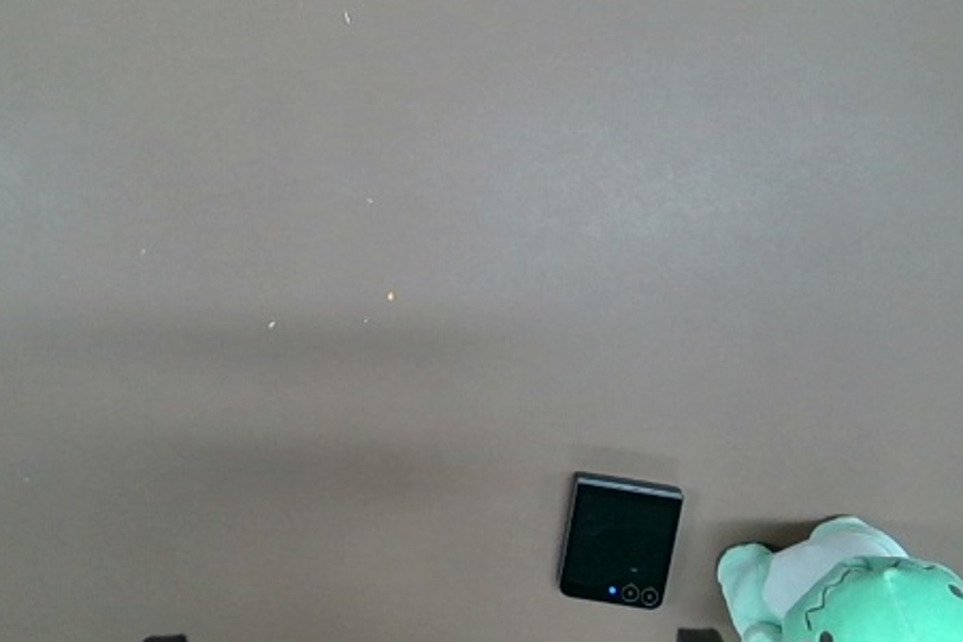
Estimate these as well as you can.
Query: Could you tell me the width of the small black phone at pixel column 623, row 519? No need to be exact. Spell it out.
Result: seventy millimetres
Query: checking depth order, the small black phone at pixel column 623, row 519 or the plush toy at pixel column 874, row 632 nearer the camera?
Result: the plush toy
